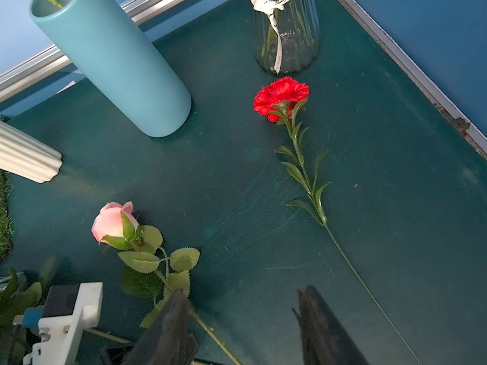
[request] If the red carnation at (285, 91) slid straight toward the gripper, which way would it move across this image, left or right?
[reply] left
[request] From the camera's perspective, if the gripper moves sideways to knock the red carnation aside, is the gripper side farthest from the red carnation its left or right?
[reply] left
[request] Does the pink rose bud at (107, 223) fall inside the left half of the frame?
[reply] yes
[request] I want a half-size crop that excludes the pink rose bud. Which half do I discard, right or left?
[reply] left
